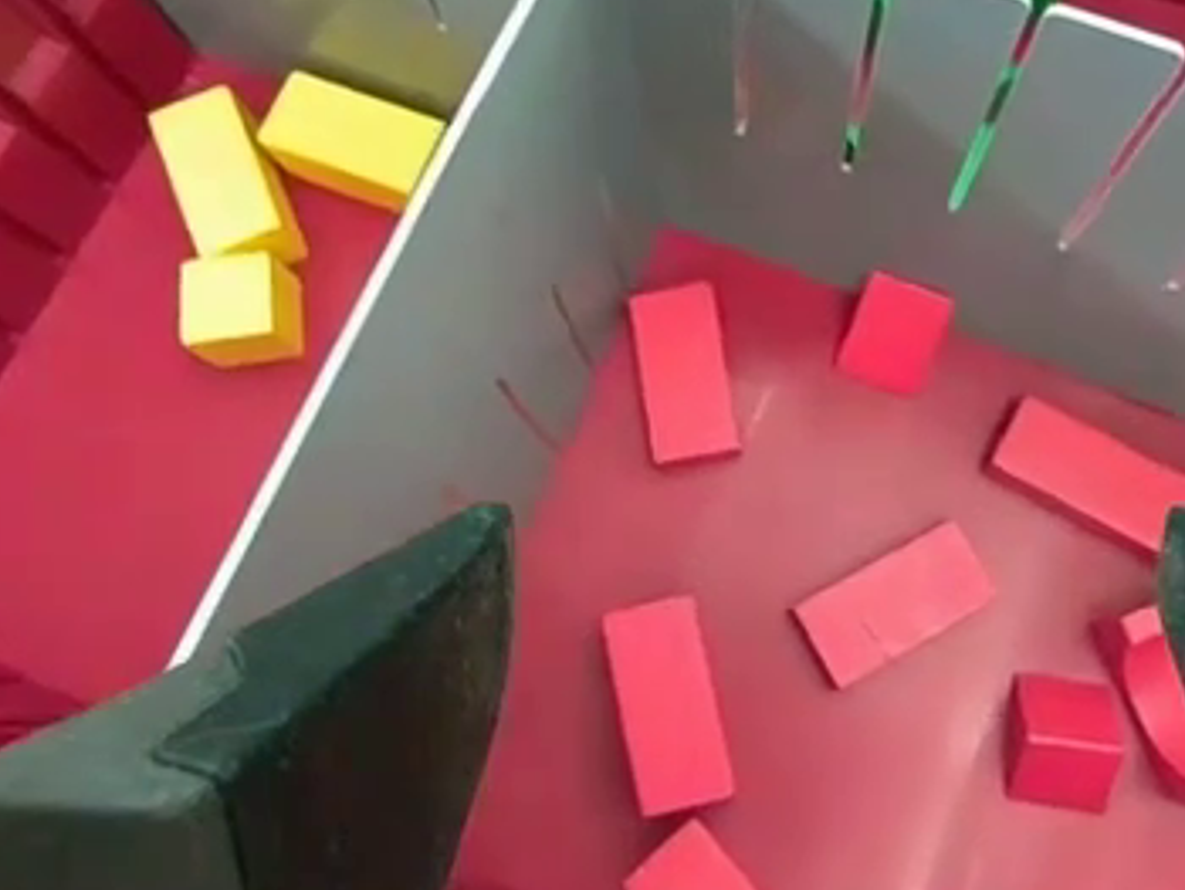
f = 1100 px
Q: Which side edge of the frame is the yellow blocks at [350, 133] farthest from: left or right?
(a) left
(b) right
A: (b)
Q: If someone said the yellow blocks at [350, 133] is to the right of the red blocks at [898, 600] in this photo, would they be right?
(a) no
(b) yes
A: (a)
Q: If the red blocks at [898, 600] were slid sideways to the farther side edge of the photo, which edge would it reach, left or right?
(a) left
(b) right
A: (a)
